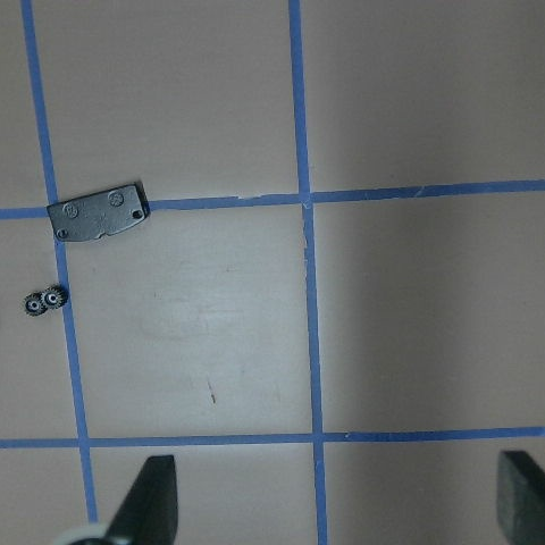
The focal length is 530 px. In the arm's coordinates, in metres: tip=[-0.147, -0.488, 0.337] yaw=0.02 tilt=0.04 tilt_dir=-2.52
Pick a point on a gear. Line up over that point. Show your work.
Gear: at (44, 300)
Going straight down, the gripper lands at: (321, 285)
Offset right in the picture ≈ -0.266 m
Offset up in the picture ≈ -0.011 m
Picture right, in the arm's axes = (cos(yaw), sin(yaw)) = (cos(0.02), sin(0.02)) = (1.000, 0.020)
Picture up, in the arm's axes = (-sin(yaw), cos(yaw)) = (-0.020, 1.000)
Move = offset right · picture right + offset up · picture up = -0.266 · (1.000, 0.020) + (-0.011) · (-0.020, 1.000) = (-0.266, -0.016) m
Goal = tip + move = (-0.147, -0.488) + (-0.266, -0.016) = (-0.413, -0.504) m
Length of the move = √((-0.266)² + (-0.016)²) = 0.266 m
Already lined up (within 0.02 m)? 0.266 ≥ 0.02, so no
